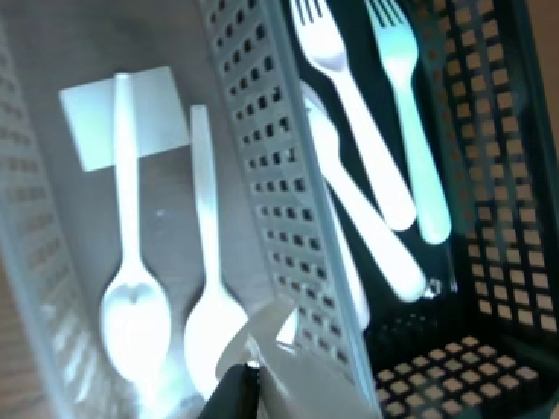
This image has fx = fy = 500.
How much more distant than the spot at (x=305, y=285) is the spot at (x=338, y=46)? Reply in plain English.
=> Depth-wise, the spot at (x=338, y=46) exceeds the spot at (x=305, y=285) by 4.2 cm.
Give me the depth of the spot at (x=381, y=220). Reply in plain English.
=> Seen from the camera, the spot at (x=381, y=220) lies at a depth of 30.5 cm.
Give me the range from the camera to the spot at (x=14, y=2). Reply in plain English.
=> From the lens, the spot at (x=14, y=2) is about 24.9 cm away.
I want to know how far the spot at (x=340, y=72) is from the camera. Reply in plain English.
=> The camera sees the spot at (x=340, y=72) at a depth of 29.0 cm.
Please report the distance between the lens and the spot at (x=543, y=113). Reply in plain English.
=> The camera sees the spot at (x=543, y=113) at a depth of 24.3 cm.
Quick one: depth of the spot at (x=145, y=145)? Reply in plain English.
=> The spot at (x=145, y=145) is at a depth of 27.0 cm.
